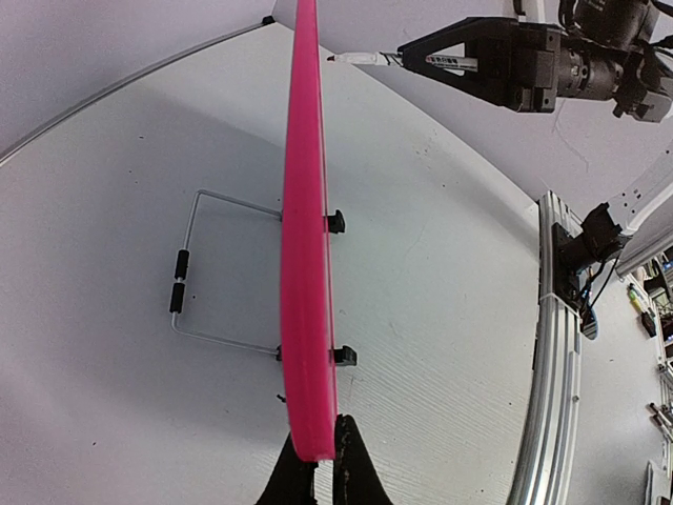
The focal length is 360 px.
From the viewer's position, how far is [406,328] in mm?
387

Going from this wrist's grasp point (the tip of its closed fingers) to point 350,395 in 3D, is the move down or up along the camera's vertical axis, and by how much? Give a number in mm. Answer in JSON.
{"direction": "down", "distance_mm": 90}

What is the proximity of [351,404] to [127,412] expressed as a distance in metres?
0.201

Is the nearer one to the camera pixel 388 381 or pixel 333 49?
pixel 388 381

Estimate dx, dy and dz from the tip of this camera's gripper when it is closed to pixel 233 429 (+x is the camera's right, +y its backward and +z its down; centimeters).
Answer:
(-7.8, -17.1, 10.1)

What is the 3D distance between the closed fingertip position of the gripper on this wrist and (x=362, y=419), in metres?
0.247

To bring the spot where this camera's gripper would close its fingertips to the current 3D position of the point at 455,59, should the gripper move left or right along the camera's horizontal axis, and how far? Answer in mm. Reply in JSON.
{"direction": "right", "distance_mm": 88}

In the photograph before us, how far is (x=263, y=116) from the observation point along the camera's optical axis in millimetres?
482

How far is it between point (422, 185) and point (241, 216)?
294 millimetres

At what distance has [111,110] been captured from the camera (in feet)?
1.257

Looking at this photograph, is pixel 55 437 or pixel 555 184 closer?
pixel 55 437

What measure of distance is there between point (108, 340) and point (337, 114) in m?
0.461

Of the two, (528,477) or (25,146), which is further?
(528,477)

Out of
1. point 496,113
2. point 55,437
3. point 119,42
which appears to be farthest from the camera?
point 496,113

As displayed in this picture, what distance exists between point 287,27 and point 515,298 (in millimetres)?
692

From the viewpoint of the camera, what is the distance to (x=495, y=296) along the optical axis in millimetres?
477

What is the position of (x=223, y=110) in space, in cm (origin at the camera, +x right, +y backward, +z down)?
(-14.4, -45.7, -18.6)

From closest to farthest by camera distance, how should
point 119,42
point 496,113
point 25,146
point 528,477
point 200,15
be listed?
point 25,146 → point 528,477 → point 119,42 → point 200,15 → point 496,113

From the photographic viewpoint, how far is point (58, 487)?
179 mm

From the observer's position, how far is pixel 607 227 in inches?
18.74

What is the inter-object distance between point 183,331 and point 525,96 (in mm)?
330

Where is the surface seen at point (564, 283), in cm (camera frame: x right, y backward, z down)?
(42.7, -54.8, 6.7)

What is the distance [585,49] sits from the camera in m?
0.210

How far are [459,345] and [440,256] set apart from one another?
12.7 cm

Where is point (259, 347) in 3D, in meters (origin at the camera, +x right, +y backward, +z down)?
(-0.062, -0.312, 0.092)

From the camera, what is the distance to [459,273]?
0.468m

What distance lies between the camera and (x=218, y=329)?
0.306m
